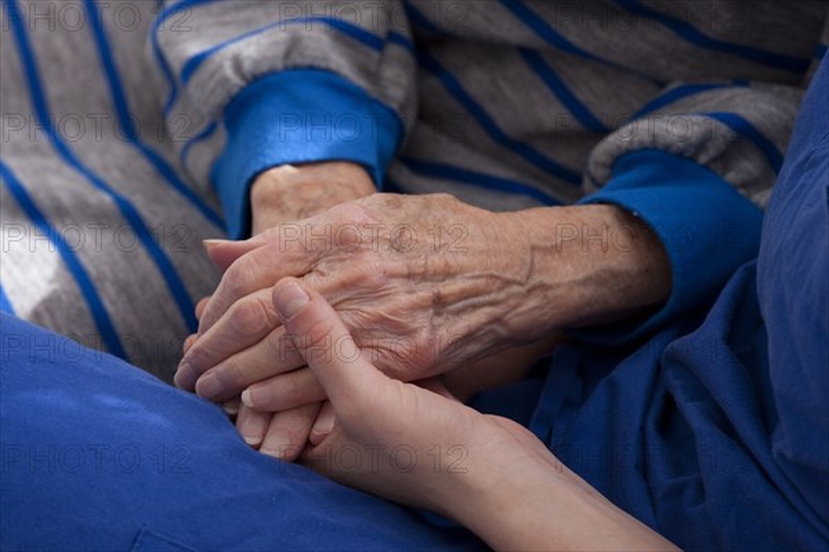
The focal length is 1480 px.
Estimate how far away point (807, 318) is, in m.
0.515
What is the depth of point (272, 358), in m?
0.630
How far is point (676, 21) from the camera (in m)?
0.756
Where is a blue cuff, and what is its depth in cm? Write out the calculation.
Position in the image: (681, 229)
Endpoints: (669, 319), (688, 159)
Span in the image = sqrt((688 - 669)**2 + (319 - 159)**2) = 161 px
Real span ~ 7.5 cm
Distance = focal length * real span / span in the image = 1480 * 7.5 / 161 = 68.9 cm
